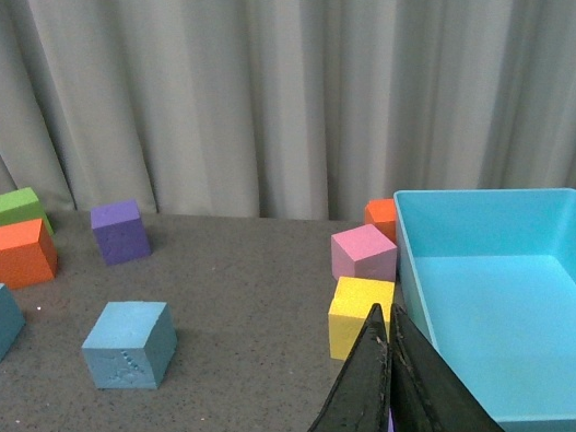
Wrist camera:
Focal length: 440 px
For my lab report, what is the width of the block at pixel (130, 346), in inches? I'd put it at 3.5 inches.
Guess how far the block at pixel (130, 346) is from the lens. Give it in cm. The camera is 38.5 centimeters from the block at pixel (130, 346).
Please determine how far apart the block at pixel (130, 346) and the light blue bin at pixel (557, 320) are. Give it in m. About 0.452 meters.
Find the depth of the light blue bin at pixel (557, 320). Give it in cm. Around 49.8 centimeters.
